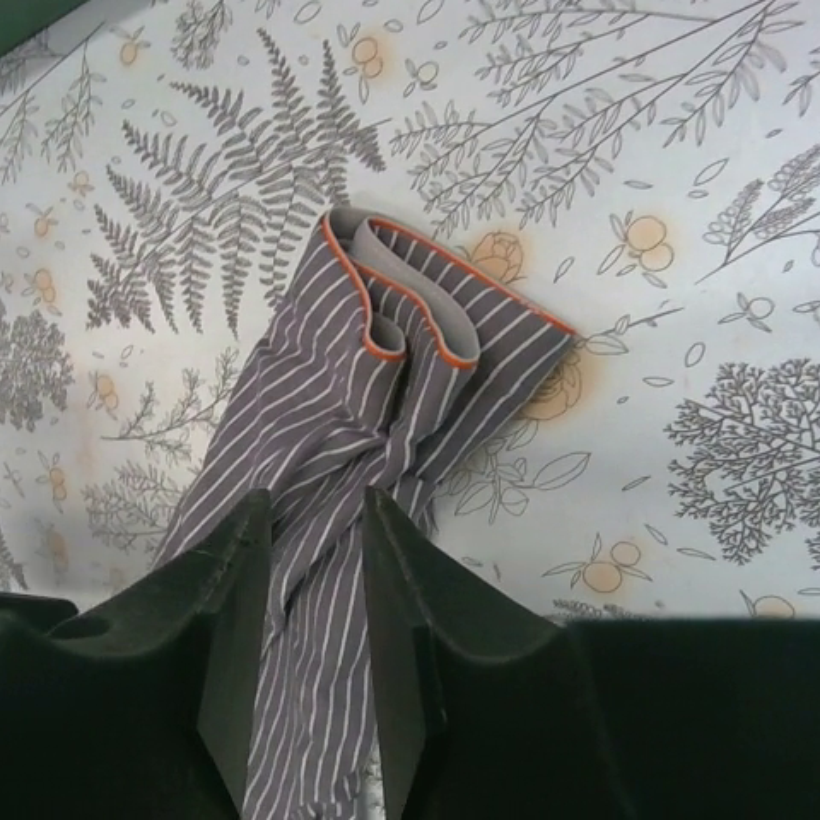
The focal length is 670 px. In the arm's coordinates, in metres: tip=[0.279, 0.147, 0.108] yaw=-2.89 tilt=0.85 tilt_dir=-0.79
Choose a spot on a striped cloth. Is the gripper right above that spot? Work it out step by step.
Striped cloth: at (395, 359)
Spot straight below the gripper: (414, 454)
Gap right in the image ≈ -0.003 m
Gap up in the image ≈ 0.029 m
Image right, in the arm's axes = (cos(yaw), sin(yaw)) = (cos(-2.89), sin(-2.89)) = (-0.969, -0.249)
Image up, in the arm's axes = (-sin(yaw), cos(yaw)) = (0.249, -0.969)
Move = gap right × image right + gap up × image up = -0.003 × (-0.969, -0.249) + 0.029 × (0.249, -0.969) = (0.010, -0.027) m
New position = tip + move = (0.279, 0.147) + (0.010, -0.027) = (0.289, 0.120) m
Distance to move = √(0.010² + (-0.027)²) = 0.029 m
Lined up (within 0.02 m)? 0.029 ≥ 0.02, so no
